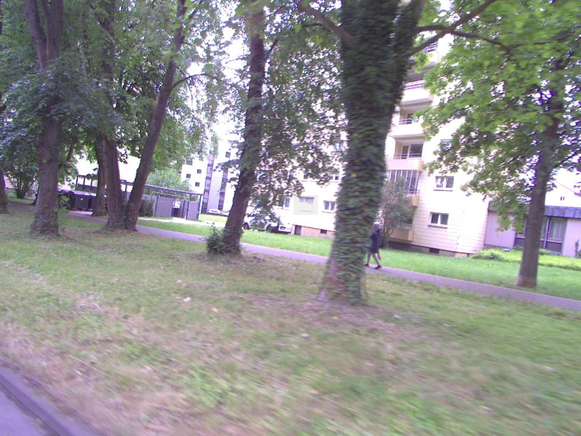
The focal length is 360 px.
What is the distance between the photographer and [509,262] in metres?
21.9

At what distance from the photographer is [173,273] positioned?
782 cm

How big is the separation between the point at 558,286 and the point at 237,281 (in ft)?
43.5

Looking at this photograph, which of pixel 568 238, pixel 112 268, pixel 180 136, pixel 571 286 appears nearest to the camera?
pixel 112 268

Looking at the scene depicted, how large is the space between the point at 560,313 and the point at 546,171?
6.83m

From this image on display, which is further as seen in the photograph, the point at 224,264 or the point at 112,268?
the point at 224,264

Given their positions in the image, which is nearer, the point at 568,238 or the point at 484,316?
the point at 484,316

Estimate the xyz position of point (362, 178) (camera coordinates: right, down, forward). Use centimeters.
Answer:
(111, -57, 545)

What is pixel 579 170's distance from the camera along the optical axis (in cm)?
1322

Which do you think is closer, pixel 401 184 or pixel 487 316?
pixel 487 316

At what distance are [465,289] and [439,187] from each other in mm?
17024

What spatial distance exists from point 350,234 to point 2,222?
15.1 metres

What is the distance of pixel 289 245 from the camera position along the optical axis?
20.2 m

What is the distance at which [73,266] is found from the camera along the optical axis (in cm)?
754

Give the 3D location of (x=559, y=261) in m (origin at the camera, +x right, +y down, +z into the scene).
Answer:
(16.60, 2.55, 21.05)

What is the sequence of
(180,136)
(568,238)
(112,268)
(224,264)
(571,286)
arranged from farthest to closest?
1. (568,238)
2. (180,136)
3. (571,286)
4. (224,264)
5. (112,268)

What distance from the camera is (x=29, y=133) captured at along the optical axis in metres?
10.3

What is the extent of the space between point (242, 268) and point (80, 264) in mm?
3885

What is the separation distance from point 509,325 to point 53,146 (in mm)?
12162

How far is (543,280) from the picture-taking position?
15028 mm

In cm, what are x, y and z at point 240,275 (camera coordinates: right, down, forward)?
(-122, 138, 902)

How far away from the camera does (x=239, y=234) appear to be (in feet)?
39.1

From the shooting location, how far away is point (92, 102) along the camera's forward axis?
1095cm
